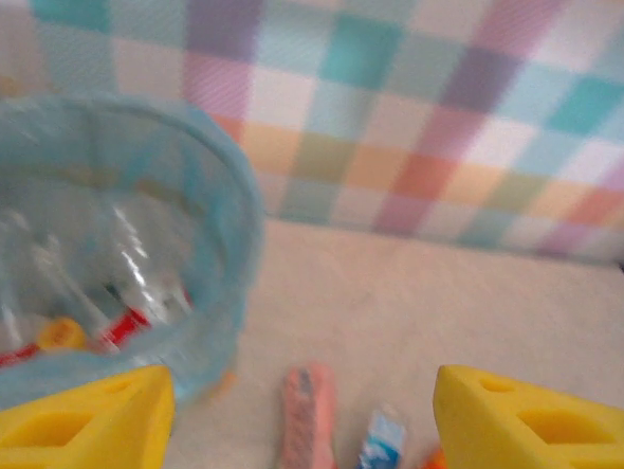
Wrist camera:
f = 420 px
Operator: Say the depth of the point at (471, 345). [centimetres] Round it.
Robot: I'd estimate 65 cm.
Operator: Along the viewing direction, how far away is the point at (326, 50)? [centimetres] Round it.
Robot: Maybe 52 cm.
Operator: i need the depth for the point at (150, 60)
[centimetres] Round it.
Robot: About 52 cm from the camera.
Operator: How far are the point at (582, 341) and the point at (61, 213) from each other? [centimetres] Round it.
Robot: I get 80 cm.
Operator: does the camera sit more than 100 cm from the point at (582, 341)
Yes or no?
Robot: no
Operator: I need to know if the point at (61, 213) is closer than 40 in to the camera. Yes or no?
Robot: yes
